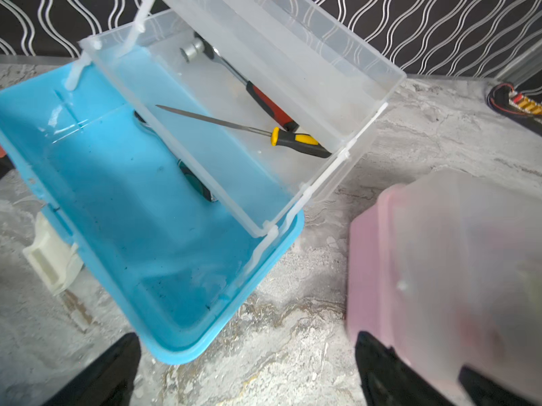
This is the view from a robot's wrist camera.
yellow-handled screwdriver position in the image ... <298, 142>
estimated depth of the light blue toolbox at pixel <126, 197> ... 0.238 meters
